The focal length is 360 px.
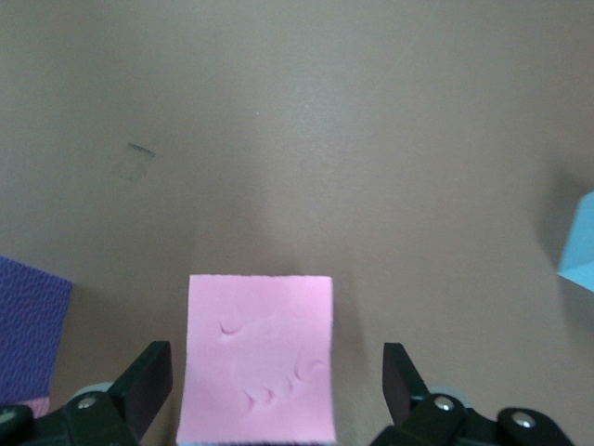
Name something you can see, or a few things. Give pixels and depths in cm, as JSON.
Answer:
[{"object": "matte pink foam cube", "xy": [257, 357], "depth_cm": 13.7}]

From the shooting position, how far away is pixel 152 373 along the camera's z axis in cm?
13.2

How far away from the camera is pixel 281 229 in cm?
22.2

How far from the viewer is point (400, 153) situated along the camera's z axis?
0.801 feet

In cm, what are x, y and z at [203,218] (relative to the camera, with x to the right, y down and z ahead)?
(-5.9, -0.5, 22.1)

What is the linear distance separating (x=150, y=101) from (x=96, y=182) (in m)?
0.067

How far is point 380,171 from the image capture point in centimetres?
23.9

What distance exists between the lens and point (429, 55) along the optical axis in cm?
27.5

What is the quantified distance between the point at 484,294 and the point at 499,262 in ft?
0.077

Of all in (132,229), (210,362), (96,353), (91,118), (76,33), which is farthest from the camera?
(76,33)

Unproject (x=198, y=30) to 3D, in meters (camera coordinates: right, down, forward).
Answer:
(-0.077, -0.149, 0.270)

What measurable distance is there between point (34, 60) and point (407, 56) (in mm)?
271

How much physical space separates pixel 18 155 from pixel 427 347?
27.7cm

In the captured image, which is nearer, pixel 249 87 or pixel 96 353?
pixel 96 353

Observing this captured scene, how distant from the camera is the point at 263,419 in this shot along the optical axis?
0.130m

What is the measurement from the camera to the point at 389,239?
0.223 meters

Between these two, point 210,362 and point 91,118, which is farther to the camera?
point 91,118

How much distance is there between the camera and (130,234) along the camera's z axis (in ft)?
0.705
